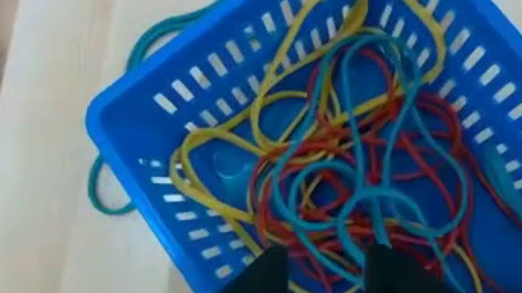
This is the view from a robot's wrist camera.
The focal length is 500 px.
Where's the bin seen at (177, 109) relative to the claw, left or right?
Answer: Left
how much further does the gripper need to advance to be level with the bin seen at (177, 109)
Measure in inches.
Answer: 2.7 in
